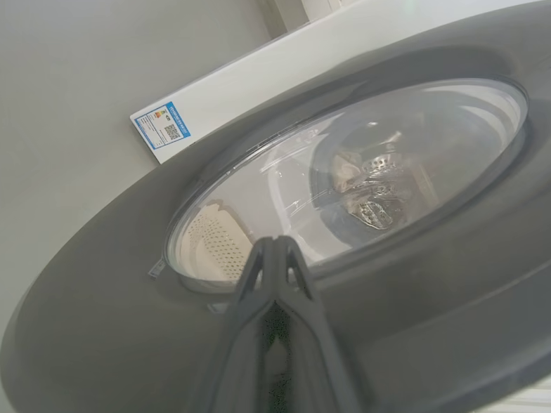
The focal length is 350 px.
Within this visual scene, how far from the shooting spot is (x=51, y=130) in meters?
0.54

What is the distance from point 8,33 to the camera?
50.3 cm

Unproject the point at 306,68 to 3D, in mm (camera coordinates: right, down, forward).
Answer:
(43, -193, 461)

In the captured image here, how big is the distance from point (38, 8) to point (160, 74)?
24.9cm

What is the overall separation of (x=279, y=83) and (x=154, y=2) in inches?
19.26

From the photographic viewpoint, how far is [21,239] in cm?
48.2

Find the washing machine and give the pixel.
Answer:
(398,24)

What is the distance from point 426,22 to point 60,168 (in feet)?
1.87

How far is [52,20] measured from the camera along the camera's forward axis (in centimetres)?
56.3

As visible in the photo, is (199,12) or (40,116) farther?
(199,12)

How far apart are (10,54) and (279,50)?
1.371 ft

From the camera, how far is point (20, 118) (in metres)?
0.50

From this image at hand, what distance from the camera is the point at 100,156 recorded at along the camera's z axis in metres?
0.60

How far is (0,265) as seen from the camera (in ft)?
1.49

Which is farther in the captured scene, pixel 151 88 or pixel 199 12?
pixel 199 12

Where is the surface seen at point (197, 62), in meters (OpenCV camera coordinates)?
(-0.200, -0.368, 0.850)

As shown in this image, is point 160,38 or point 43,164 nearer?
point 43,164

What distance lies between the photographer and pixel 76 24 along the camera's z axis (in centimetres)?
60.0
